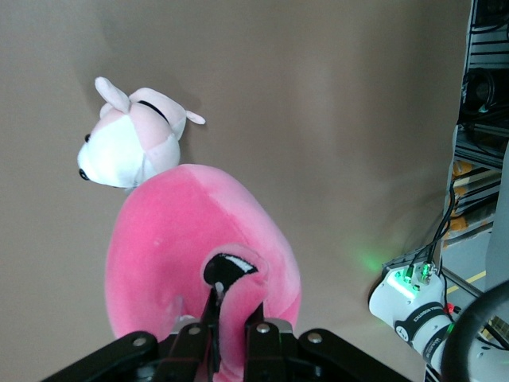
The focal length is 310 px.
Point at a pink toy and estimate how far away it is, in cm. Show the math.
Pixel: (192, 214)
Edge pixels: (114, 228), (297, 312)
Size in pixels = sqrt((297 - 114)^2 + (312 - 228)^2) = 201 px
True size: about 11.3 cm
Depth = focal length * true size / size in pixels = 310 * 11.3 / 201 = 17.4 cm
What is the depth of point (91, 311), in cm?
56.4
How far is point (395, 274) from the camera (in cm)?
79.8
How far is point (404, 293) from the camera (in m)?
0.768
